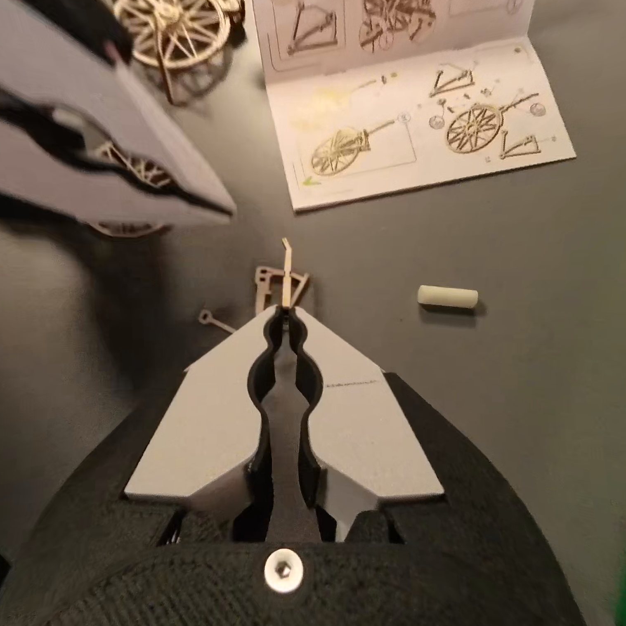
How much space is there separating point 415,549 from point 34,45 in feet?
0.563

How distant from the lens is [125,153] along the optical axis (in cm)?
12.8

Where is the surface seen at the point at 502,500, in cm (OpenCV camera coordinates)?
(3.6, 3.6, 6.4)

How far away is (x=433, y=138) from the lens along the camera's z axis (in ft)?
0.691

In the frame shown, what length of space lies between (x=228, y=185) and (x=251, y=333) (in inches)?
4.80

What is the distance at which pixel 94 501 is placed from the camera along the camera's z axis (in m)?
0.057

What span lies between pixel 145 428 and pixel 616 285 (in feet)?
0.767

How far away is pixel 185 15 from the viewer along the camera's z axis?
0.214 metres

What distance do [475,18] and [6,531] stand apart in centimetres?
38.1

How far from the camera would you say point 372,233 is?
19.4cm

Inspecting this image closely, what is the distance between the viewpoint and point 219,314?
17.8 centimetres

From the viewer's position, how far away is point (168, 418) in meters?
0.077

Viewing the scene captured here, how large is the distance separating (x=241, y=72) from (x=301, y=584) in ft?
0.859

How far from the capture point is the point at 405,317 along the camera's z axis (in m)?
0.182

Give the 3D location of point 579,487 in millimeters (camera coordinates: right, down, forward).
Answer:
(126, 84, 163)

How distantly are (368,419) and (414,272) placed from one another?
12.5cm

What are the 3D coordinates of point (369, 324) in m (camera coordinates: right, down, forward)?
(0.029, 0.007, 0.180)

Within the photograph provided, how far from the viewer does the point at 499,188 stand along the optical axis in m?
0.204
